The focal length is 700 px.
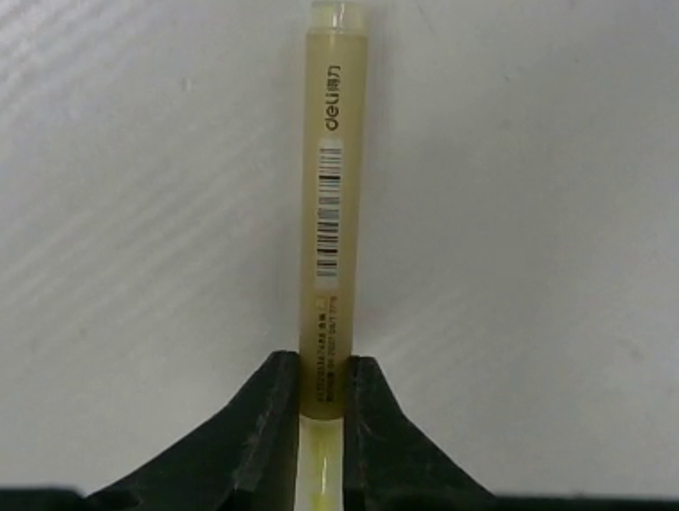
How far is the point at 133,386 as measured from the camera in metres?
0.157

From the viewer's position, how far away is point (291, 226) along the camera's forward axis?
0.151m

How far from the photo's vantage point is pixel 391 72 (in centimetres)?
14.3

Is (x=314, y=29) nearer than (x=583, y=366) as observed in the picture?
Yes

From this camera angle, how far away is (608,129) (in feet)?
0.500

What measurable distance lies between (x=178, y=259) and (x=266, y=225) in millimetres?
20

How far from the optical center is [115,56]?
13.6 cm

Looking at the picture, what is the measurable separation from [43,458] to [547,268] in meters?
0.124

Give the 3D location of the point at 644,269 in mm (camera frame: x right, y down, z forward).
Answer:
(72, 3, 163)

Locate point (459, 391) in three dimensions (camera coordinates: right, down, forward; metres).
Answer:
(0.029, 0.033, 0.167)

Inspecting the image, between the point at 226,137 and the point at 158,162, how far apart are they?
0.015 meters

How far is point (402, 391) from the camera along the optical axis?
166 millimetres

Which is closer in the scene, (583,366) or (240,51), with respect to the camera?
(240,51)

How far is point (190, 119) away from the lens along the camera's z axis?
14.2 cm

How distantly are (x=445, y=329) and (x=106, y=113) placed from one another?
86 millimetres

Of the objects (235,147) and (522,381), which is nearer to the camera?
(235,147)

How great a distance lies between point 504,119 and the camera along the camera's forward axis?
0.149 m

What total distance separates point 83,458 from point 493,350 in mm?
99

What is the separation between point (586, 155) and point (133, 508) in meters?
0.122

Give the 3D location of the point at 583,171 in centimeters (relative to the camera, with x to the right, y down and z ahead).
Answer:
(5.4, -1.8, 15.5)

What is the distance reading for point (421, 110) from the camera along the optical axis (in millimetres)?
146
